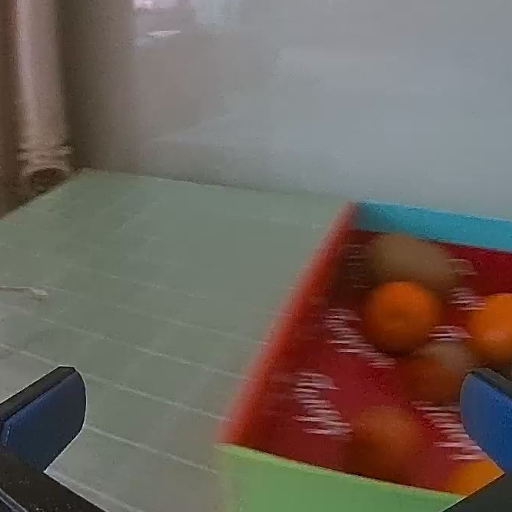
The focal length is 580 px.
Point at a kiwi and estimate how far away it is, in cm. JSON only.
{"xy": [397, 256], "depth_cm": 33.6}
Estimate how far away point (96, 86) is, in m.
0.627
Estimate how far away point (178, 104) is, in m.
0.598
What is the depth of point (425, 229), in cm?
37.0
